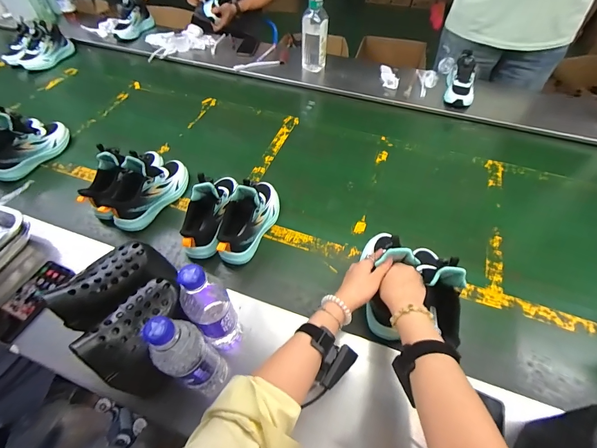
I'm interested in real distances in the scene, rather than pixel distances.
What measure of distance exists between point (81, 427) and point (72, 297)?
75.1cm

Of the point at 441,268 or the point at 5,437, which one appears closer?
the point at 441,268

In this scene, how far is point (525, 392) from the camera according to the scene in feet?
1.774

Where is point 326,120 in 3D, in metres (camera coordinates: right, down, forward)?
(0.105, -0.382, 1.142)

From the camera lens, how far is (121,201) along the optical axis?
2.217ft

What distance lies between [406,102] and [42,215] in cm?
114.7

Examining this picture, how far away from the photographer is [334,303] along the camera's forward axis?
50.0 cm

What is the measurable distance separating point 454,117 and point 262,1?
1104 mm

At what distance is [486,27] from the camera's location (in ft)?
3.585

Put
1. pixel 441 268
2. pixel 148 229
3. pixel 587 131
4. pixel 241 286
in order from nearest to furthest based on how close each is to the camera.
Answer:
pixel 441 268 < pixel 241 286 < pixel 148 229 < pixel 587 131

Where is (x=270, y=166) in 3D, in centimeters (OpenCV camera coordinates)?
(-7.7, -15.8, 85.6)

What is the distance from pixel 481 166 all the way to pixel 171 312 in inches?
33.63

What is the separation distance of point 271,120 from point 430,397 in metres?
0.872

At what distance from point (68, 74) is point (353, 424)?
58.45 inches

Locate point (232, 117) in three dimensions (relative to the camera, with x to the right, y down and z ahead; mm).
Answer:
(-215, -345, 1003)

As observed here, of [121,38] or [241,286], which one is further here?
[121,38]

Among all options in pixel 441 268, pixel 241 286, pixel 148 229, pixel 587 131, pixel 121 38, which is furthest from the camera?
pixel 121 38

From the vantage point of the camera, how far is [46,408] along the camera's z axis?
883mm

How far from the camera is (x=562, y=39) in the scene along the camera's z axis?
1043mm

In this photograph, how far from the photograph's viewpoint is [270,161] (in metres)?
0.866

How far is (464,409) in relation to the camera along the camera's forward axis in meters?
0.343

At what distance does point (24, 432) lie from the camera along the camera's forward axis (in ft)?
2.751

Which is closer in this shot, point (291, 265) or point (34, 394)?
point (291, 265)
